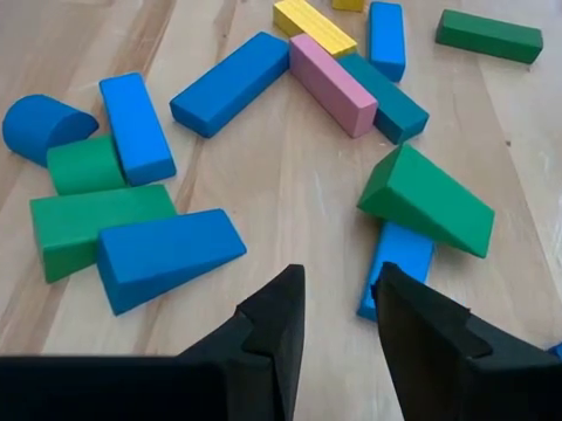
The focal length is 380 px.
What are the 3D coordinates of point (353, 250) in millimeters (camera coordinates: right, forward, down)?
(37, 189, 20)

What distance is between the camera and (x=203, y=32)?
28.8 centimetres

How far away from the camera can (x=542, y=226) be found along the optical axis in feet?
0.65

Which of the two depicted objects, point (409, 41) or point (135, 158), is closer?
point (135, 158)

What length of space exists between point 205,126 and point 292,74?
0.264 feet

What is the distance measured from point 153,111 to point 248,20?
128 millimetres

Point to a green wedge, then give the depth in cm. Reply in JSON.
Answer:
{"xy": [426, 201], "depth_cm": 16.8}

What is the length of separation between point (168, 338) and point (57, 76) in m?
0.20

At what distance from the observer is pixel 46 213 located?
0.17 meters

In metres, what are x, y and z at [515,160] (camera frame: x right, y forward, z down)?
(0.144, 0.223, -0.031)

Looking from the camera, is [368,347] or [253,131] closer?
[368,347]

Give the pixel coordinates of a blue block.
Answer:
(399, 261)

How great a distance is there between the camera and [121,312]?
0.558 ft

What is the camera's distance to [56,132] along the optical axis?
0.21 metres

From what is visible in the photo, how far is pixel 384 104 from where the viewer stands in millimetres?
227

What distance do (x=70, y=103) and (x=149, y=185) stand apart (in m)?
0.09

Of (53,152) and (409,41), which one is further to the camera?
(409,41)

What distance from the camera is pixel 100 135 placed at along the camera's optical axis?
0.23m

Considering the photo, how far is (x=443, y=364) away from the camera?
0.06m
